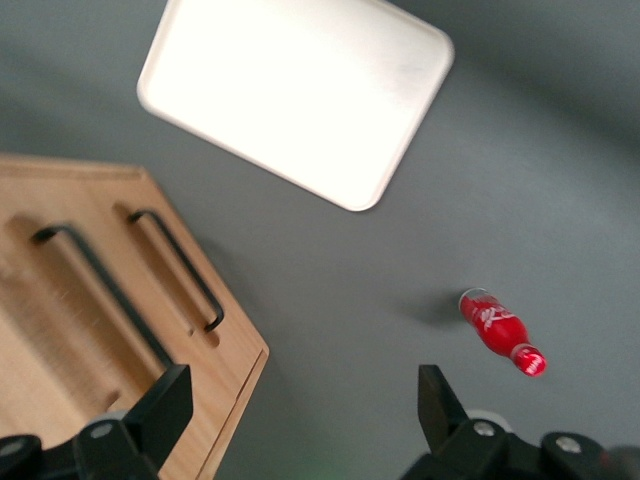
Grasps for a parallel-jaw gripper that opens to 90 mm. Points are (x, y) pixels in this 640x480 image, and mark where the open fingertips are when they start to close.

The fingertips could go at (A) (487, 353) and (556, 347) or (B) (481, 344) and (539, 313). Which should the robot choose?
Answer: A

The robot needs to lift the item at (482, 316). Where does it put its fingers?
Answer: [[500, 362], [534, 333]]

